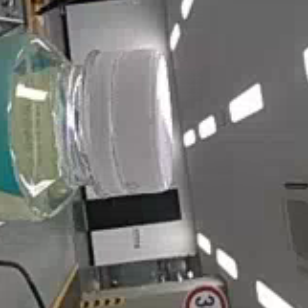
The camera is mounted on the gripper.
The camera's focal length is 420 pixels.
| lens-to-point (238, 136) distance | 5.57 meters |
| point (251, 232) depth value | 5.54 meters |
| distance from camera to point (295, 251) | 4.23 meters |
| point (243, 85) or point (301, 220) nearer camera | point (301, 220) |
